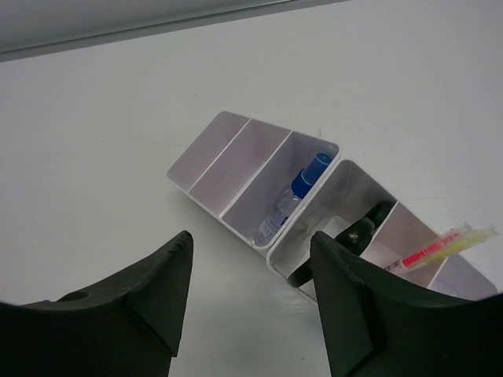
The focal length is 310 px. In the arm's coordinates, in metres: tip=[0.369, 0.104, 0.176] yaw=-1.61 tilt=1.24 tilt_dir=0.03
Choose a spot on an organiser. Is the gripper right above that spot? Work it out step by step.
Organiser: pixel (234, 170)
Going straight down, the gripper lands at: (268, 259)
Gap right in the picture ≈ -0.042 m
Gap up in the picture ≈ 0.100 m
Picture right, in the arm's axes = (cos(yaw), sin(yaw)) = (cos(-1.61), sin(-1.61)) = (-0.039, -0.999)
Picture up, in the arm's axes = (-sin(yaw), cos(yaw)) = (0.999, -0.039)
Move = gap right · picture right + gap up · picture up = -0.042 · (-0.039, -0.999) + 0.100 · (0.999, -0.039) = (0.102, 0.038) m
Goal = tip + move = (0.369, 0.104) + (0.102, 0.038) = (0.471, 0.142) m
Length of the move = √(0.102² + 0.038²) = 0.109 m
Lined up (within 0.02 m)? 0.109 ≥ 0.02, so no
